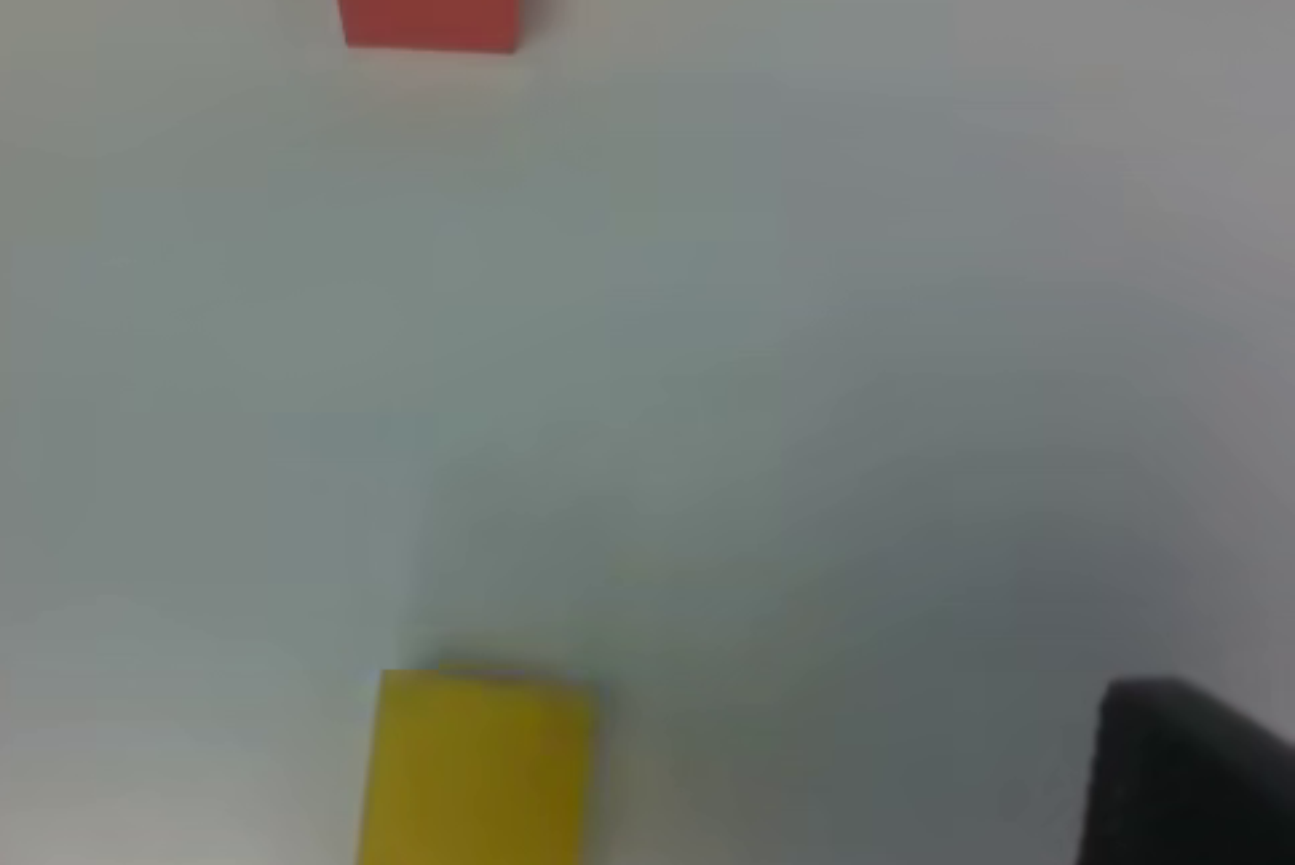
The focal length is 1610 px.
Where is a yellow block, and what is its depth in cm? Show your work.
Position in the image: (477, 772)
Endpoints: (371, 781), (583, 809)
Size in the image = √((583 − 371)² + (809 − 781)²) = 214 px
True size ≈ 3.9 cm
Distance = focal length × true size ÷ size in the image = 1610 × 3.9 ÷ 214 = 29.3 cm
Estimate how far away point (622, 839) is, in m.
0.330
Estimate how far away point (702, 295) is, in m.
0.362
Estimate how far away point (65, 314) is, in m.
0.369
